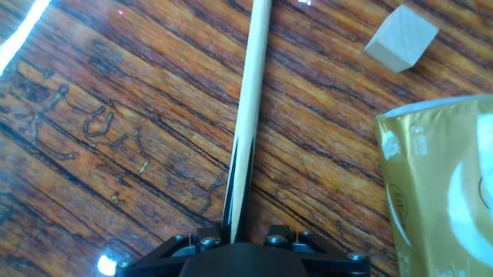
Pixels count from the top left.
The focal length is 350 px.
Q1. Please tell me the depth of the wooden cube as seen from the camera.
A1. 9.0 inches.

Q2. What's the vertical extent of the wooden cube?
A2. 1.2 inches.

